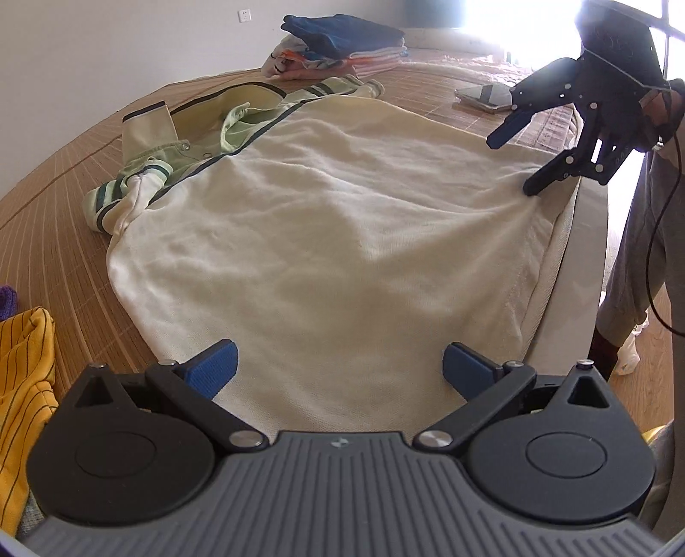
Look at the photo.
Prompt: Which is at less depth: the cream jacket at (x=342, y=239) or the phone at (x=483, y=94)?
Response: cream jacket

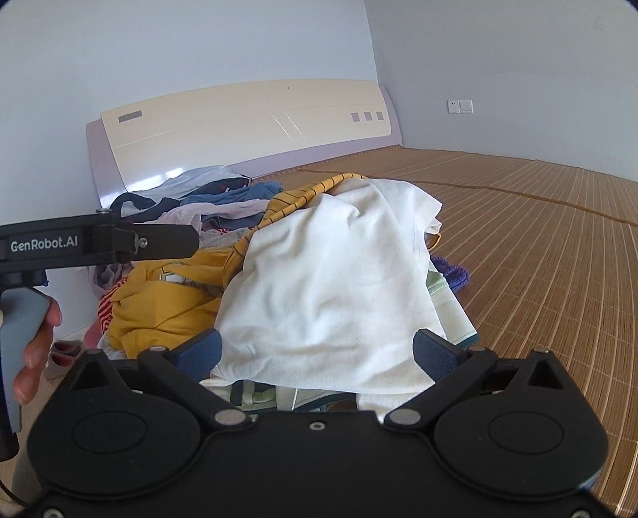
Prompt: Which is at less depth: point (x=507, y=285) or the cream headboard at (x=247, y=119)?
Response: point (x=507, y=285)

